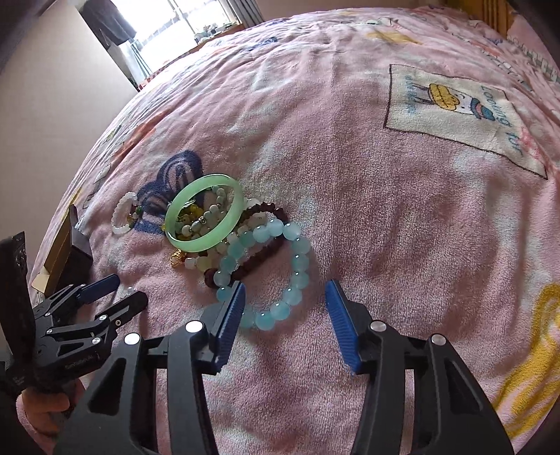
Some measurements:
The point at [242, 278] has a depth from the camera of 0.140 meters.
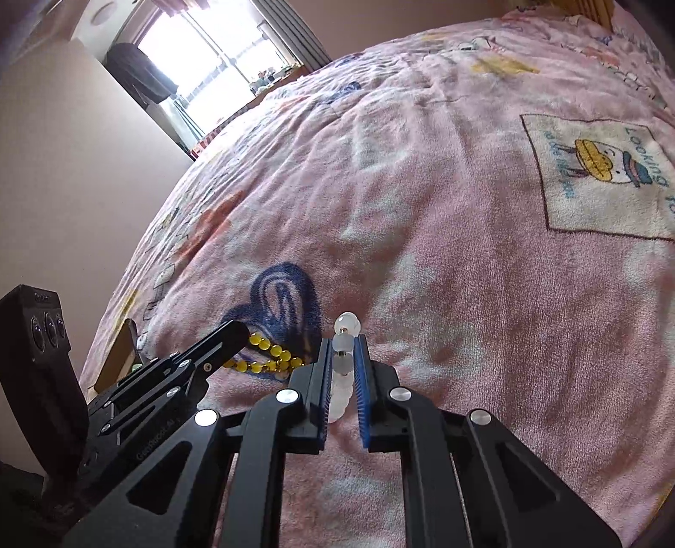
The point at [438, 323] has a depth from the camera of 0.144 meters.
